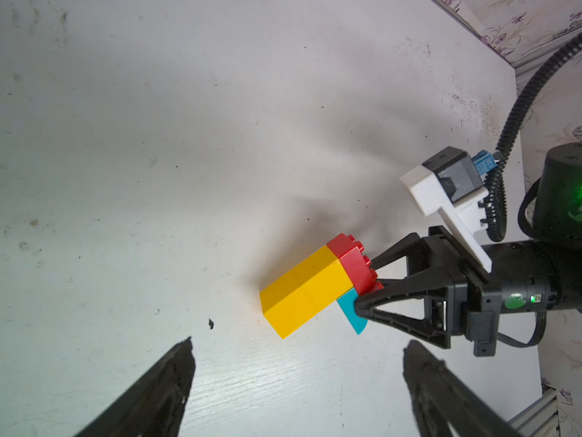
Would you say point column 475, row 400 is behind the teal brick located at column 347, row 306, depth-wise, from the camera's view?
No
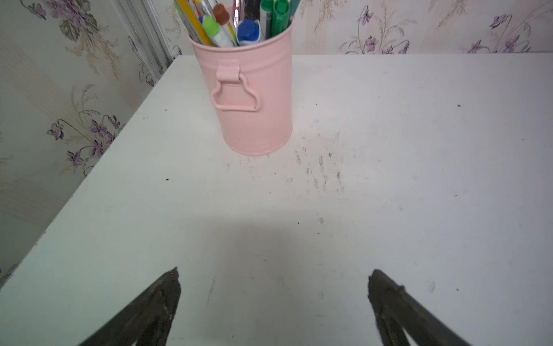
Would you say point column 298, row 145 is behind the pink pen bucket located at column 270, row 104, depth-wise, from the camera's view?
Yes
